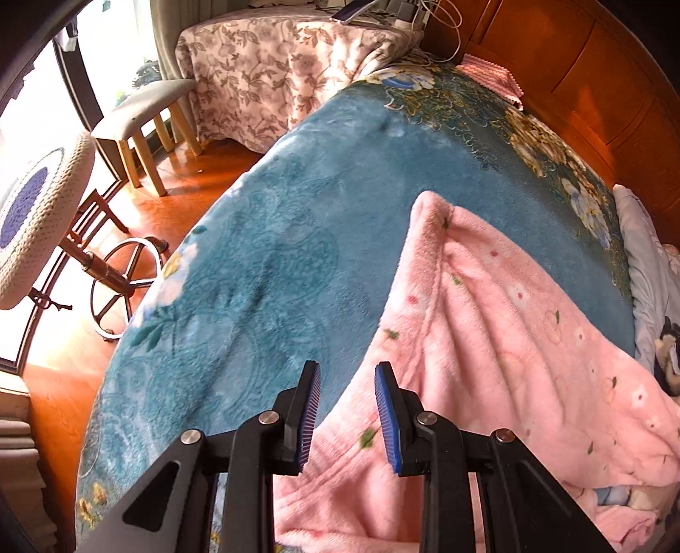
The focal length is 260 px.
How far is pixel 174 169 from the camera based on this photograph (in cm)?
74.4

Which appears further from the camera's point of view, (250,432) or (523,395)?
(523,395)

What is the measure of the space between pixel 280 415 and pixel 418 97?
50.1 centimetres

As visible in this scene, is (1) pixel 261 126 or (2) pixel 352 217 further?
(1) pixel 261 126

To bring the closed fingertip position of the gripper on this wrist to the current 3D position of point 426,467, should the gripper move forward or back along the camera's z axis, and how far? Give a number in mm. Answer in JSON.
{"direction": "back", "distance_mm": 68}

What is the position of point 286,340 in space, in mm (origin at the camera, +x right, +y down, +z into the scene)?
(-44, 32, 192)

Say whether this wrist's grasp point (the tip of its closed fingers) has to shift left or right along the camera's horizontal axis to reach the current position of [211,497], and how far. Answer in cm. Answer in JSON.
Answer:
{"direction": "left", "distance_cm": 3.8}

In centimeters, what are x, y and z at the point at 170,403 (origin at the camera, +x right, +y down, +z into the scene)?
(-13.5, 8.1, 15.8)

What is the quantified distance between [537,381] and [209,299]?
0.31 meters

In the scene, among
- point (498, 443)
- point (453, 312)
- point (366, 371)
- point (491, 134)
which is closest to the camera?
point (498, 443)

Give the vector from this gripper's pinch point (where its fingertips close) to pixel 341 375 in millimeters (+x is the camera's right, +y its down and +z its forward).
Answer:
(-2, 22, 57)

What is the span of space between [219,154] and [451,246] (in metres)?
0.92

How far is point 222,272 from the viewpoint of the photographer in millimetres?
201

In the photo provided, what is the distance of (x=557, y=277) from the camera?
0.27 m

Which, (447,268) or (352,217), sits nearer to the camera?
(447,268)

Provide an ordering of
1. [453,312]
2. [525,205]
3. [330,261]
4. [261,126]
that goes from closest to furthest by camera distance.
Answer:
[453,312] < [330,261] < [525,205] < [261,126]

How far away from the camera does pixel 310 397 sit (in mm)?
91

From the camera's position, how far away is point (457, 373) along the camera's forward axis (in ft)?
0.56

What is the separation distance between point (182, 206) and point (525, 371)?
93.1cm

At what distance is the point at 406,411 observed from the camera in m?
0.08

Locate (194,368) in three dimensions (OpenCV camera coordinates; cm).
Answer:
(-11.5, 5.3, 17.2)

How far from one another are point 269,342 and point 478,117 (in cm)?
55.1

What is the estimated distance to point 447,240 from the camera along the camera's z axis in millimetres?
220

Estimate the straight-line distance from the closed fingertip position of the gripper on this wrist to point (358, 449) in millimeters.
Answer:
60

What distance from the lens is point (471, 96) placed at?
0.41 m

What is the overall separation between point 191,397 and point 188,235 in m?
0.15

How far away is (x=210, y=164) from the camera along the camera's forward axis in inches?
29.67
